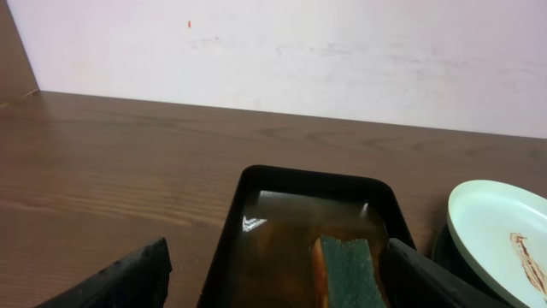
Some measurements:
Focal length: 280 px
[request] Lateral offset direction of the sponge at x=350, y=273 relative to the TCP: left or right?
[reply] right
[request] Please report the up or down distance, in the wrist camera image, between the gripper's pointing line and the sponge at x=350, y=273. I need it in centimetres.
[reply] down: 13 cm
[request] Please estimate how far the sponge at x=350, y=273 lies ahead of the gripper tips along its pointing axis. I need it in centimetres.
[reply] 10 cm
